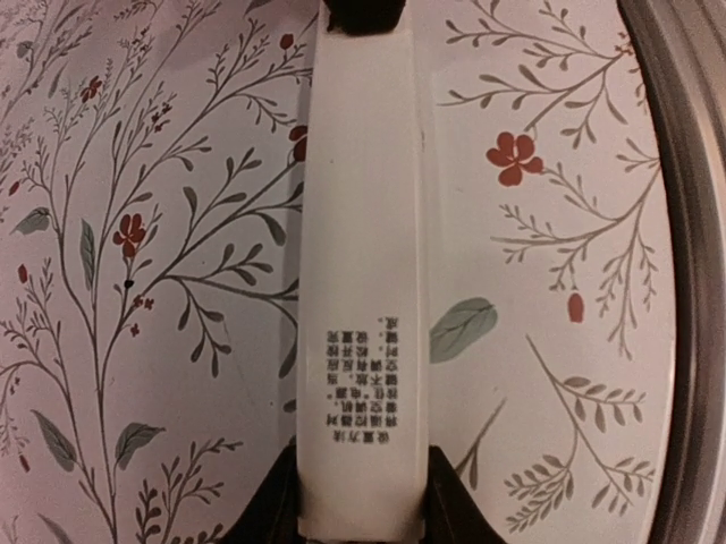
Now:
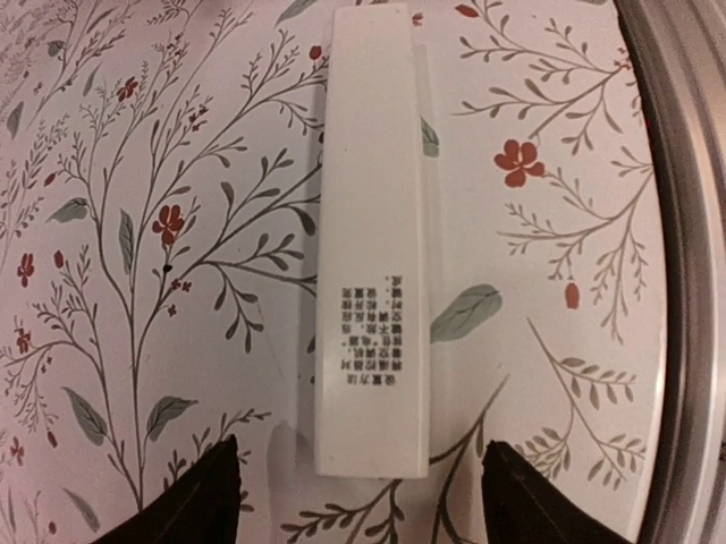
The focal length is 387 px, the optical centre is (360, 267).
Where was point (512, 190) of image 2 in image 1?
[507, 190]
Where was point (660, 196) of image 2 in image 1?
[668, 192]
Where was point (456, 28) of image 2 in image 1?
[442, 11]
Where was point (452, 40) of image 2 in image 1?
[437, 23]
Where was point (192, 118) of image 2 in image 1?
[154, 117]
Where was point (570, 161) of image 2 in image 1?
[570, 155]
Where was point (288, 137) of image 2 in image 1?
[256, 135]
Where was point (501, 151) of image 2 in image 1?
[494, 145]
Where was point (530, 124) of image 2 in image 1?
[525, 114]
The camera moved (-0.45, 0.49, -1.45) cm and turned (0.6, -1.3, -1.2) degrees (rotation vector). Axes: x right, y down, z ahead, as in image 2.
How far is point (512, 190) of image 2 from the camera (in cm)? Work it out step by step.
In image 1: (507, 190)
Lens distortion: too large to triangulate
Estimated depth: about 12.3 cm
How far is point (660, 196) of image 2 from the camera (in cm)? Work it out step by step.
In image 1: (668, 192)
Lens distortion: too large to triangulate
Estimated depth: about 11.6 cm
